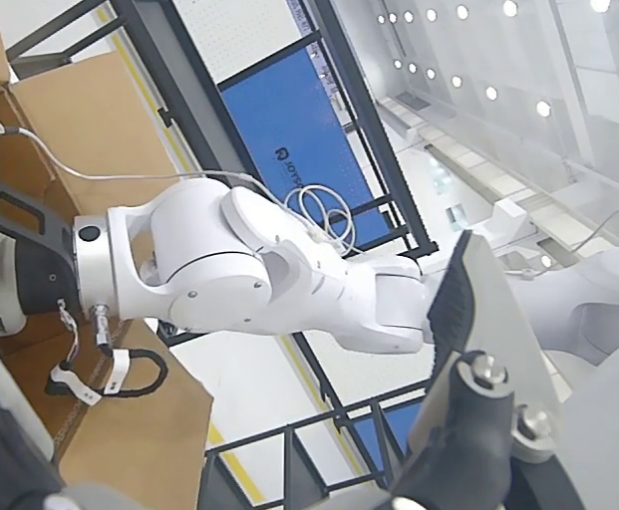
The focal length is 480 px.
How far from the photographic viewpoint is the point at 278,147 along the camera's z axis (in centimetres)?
312.4

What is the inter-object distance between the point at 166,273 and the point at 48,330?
188 mm

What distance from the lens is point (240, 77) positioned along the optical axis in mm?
2903

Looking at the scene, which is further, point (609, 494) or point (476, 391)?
point (609, 494)

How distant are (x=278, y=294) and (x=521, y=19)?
247.35 inches

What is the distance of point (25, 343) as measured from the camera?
0.41 m

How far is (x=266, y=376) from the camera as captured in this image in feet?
9.80

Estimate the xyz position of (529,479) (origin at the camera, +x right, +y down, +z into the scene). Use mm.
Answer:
(34, 35, 83)

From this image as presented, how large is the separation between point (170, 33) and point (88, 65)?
0.76m

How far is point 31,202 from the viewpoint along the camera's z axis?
25.6 centimetres

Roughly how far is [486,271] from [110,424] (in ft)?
0.99

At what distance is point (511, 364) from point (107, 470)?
29.2cm

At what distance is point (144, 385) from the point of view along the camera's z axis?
1.266ft

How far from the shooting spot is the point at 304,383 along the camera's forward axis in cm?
353.8

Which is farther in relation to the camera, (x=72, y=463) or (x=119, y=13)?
(x=119, y=13)

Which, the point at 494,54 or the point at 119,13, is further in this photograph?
the point at 494,54

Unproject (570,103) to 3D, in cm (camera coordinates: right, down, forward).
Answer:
(288.4, -169.0, 560.9)

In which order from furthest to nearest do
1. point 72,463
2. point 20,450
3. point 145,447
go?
1. point 145,447
2. point 72,463
3. point 20,450

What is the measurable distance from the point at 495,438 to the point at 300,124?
10.193ft

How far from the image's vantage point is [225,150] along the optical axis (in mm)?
1115

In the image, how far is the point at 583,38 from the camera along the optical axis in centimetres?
506.9

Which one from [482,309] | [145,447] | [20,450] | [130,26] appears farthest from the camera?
[130,26]

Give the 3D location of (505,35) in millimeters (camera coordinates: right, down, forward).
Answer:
(2326, -2603, 5826)
